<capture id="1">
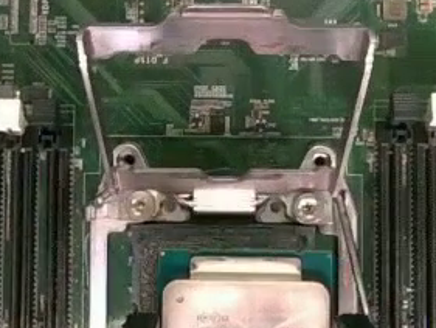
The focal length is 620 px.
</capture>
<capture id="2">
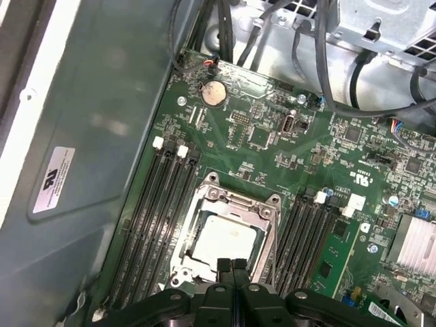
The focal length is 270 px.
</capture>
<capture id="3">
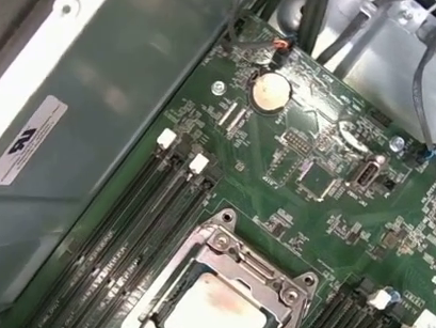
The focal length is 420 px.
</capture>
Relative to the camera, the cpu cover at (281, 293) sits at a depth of 8.7 inches.
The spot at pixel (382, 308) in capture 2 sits 7.5 inches from the camera.
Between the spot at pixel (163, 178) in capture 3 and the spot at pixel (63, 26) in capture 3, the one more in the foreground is the spot at pixel (63, 26) in capture 3.
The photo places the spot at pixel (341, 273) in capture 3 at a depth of 9.0 inches.
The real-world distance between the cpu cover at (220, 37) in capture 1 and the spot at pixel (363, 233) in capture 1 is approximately 2.7 inches.
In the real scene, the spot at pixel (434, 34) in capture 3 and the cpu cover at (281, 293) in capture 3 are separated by 6.7 inches, point to point.
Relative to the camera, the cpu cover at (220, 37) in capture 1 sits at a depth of 6.9 inches.
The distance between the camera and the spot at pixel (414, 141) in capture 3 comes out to 9.3 inches.
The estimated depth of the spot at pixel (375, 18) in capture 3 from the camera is 10.1 inches.
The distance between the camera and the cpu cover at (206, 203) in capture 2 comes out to 8.8 inches.
